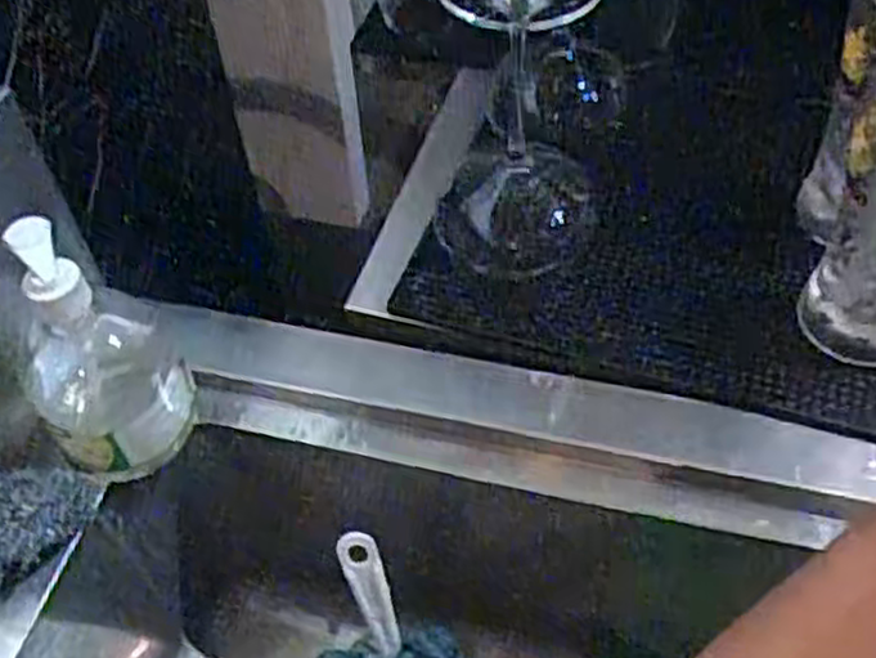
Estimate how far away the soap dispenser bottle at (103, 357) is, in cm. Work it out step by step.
Edge pixels: (1, 238), (191, 432)
Physical span ≈ 15.5 cm
Span in pixels = √((191 − 1)² + (432 − 238)²) = 272 px
Focal length ≈ 960 px
Distance = focal length × physical span / span in pixels = 960 × 15.5 / 272 = 54.7 cm
